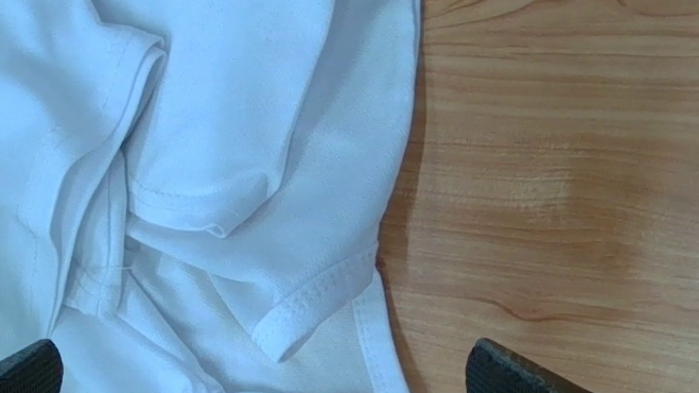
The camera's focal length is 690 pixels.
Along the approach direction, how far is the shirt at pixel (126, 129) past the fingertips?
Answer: The shirt at pixel (126, 129) is 136 millimeters ahead.
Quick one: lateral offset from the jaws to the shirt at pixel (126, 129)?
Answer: That's 57 millimeters to the left.
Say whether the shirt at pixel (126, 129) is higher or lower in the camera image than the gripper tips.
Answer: In the camera image, the shirt at pixel (126, 129) appears higher than the gripper tips.
